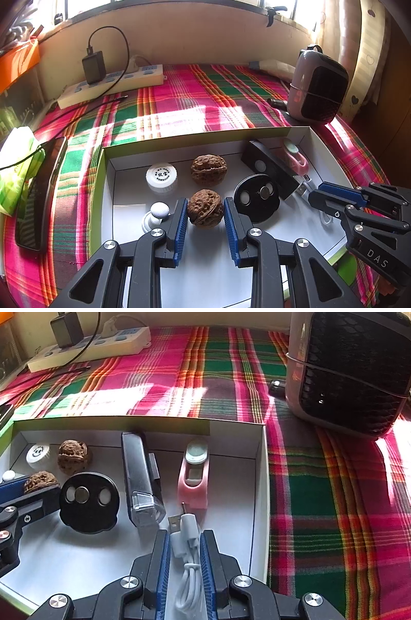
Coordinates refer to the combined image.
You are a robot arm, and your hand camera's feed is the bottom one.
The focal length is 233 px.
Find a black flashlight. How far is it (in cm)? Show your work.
Location: (143, 479)
Edge pixels: (124, 482), (159, 478)
Size in pixels = √((159 − 124)² + (482 − 478)²) = 35 px
Real size ≈ 2.2 cm
Distance = focal length × real size ÷ size in pixels = 233 × 2.2 ÷ 35 = 14.6 cm
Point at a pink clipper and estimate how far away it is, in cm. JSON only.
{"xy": [193, 475], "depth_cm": 14.8}
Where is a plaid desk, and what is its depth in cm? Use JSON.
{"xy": [354, 509], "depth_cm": 14.0}
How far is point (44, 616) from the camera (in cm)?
5.5
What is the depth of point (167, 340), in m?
0.36
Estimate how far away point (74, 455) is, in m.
0.16
